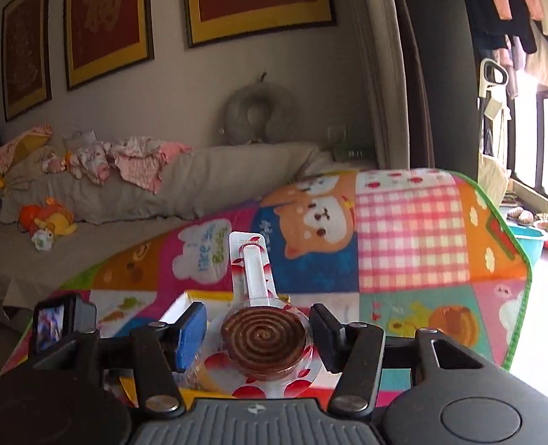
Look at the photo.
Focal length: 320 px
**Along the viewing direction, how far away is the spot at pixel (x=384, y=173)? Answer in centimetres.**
~65.0 centimeters

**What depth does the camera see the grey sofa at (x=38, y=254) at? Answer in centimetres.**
~113.5 centimeters

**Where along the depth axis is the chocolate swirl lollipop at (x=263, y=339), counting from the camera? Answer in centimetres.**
~12.5 centimeters

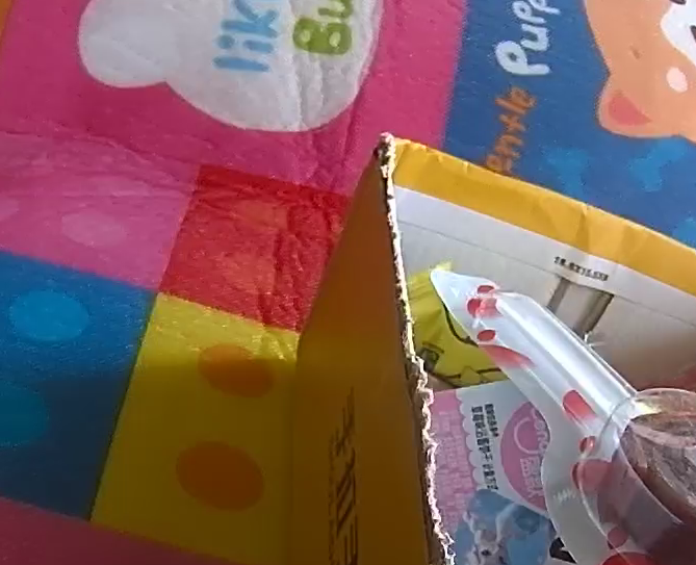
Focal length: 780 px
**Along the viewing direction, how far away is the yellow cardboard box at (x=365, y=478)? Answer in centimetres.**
~11.7 centimeters

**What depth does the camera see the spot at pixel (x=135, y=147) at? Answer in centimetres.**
~32.1 centimeters

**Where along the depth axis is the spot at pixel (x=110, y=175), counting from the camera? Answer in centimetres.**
~30.2 centimeters

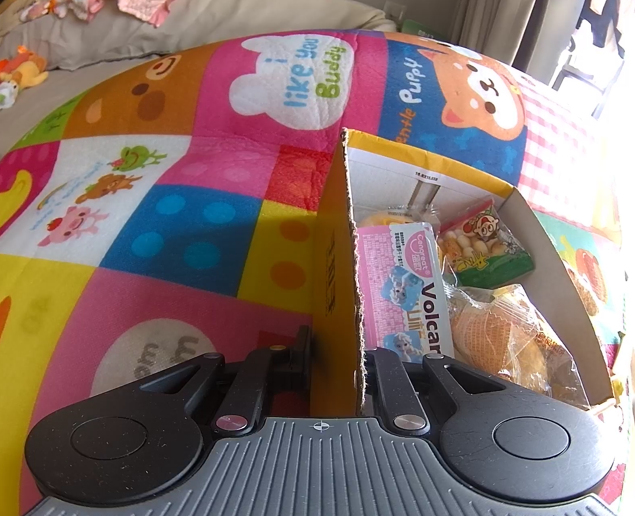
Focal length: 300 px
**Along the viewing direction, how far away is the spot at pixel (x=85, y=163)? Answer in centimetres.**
~26.2 centimeters

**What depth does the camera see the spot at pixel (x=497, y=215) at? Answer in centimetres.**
~20.5 centimeters

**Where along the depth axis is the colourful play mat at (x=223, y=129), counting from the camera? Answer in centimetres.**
~28.9 centimeters

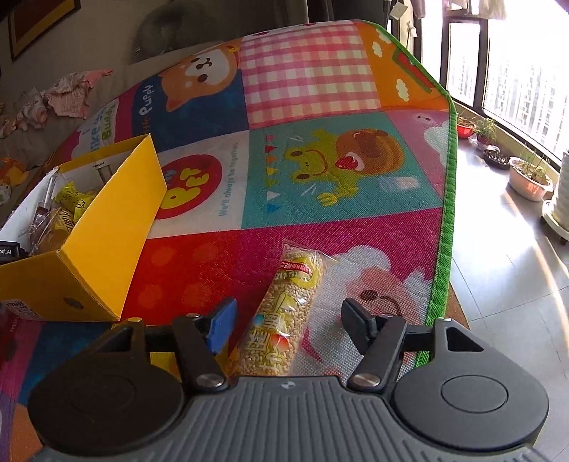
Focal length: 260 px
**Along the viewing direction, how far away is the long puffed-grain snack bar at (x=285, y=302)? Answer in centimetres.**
~13.8 centimeters

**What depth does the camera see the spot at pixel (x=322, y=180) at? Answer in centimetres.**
~28.1 centimeters

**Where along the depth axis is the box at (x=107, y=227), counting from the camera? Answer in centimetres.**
~16.8 centimeters

